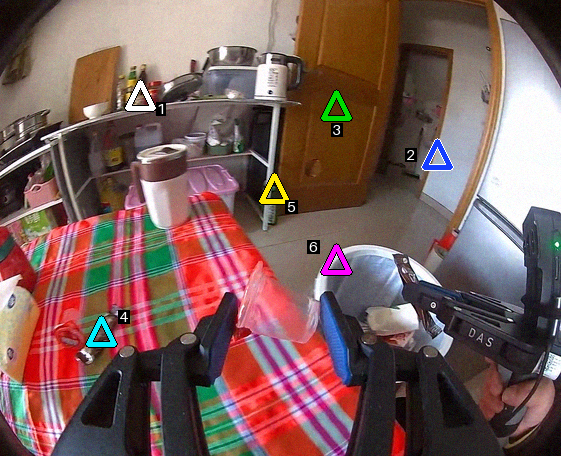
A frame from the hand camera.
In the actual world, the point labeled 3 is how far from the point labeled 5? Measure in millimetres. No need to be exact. 635
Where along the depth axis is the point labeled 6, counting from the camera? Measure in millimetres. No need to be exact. 335
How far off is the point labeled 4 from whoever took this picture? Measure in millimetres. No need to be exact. 173
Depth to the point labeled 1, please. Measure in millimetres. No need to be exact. 789
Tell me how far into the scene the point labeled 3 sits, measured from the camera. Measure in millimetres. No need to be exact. 1053
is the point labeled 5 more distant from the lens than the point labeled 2 no
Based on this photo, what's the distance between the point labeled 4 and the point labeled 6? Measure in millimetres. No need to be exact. 349
